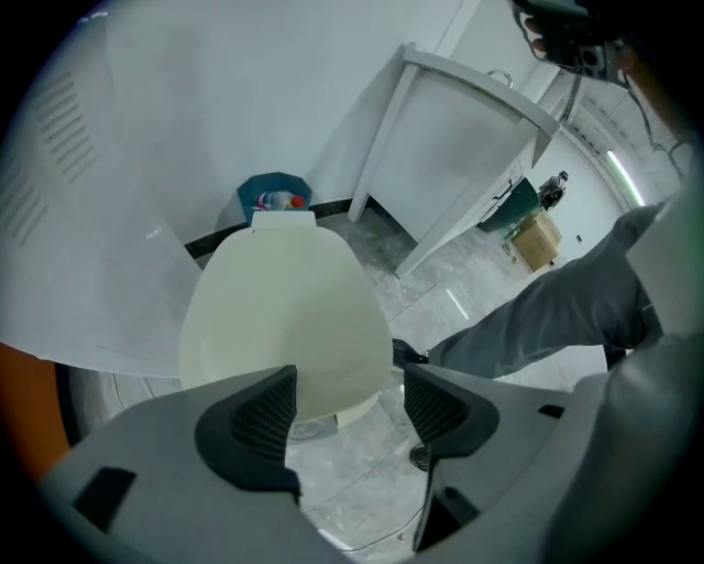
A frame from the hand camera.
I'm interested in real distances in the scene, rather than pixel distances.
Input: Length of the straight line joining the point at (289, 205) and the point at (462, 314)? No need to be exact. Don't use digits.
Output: ninety-seven centimetres
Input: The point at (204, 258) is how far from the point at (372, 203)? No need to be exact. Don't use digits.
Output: ninety-six centimetres
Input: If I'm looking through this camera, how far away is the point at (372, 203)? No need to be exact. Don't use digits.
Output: ninety-eight centimetres
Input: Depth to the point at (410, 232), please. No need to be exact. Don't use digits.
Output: sixty-six centimetres
